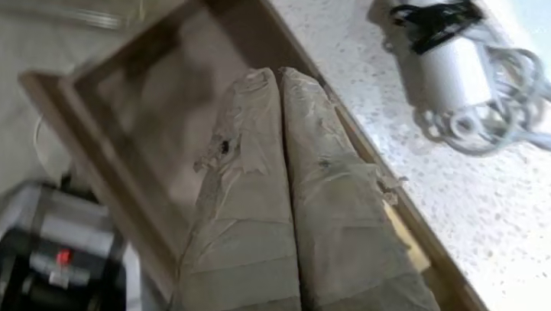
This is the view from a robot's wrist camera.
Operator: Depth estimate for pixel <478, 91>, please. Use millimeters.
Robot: 323mm
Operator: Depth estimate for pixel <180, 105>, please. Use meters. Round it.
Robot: 0.97m
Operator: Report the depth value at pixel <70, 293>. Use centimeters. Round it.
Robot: 102cm
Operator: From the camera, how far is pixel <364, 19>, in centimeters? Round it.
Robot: 38cm
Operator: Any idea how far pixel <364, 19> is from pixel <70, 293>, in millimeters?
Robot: 897mm
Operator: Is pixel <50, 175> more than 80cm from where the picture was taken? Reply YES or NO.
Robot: YES
